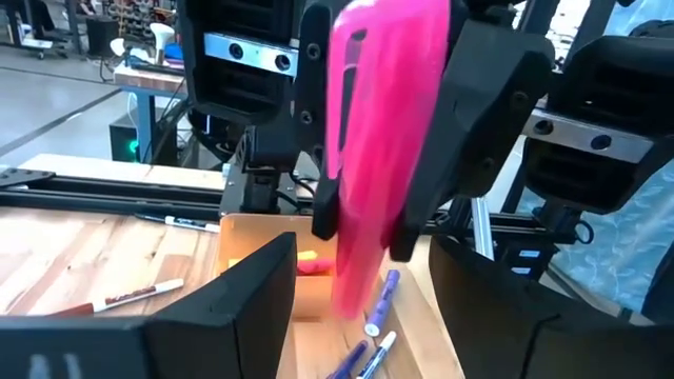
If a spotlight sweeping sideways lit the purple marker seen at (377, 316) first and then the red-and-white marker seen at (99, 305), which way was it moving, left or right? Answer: left
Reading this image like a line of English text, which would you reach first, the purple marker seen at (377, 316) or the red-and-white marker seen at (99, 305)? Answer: the red-and-white marker
